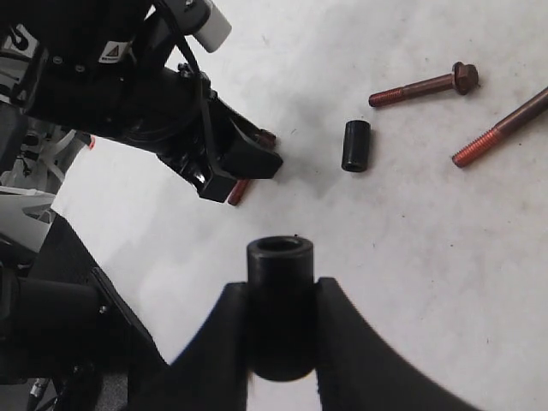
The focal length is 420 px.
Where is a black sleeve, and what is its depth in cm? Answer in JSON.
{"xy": [279, 318], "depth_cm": 10.5}
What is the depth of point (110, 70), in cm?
24.7
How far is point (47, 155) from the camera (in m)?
2.78
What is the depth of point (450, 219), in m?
0.23
